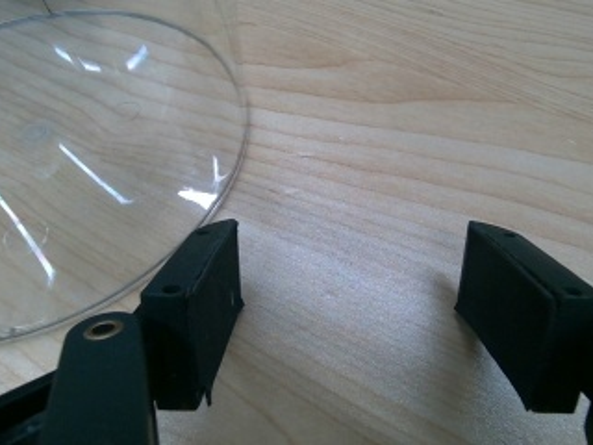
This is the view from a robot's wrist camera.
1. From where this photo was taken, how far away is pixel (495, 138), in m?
0.133 m
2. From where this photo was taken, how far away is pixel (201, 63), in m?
0.157 m
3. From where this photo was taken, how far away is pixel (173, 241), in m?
0.117 m
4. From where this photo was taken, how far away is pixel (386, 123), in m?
0.138 m
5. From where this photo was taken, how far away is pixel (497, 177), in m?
0.125 m
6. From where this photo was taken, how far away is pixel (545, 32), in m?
0.161 m
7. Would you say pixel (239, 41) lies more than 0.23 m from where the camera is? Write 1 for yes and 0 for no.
0
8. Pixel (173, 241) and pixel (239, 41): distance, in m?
0.092 m
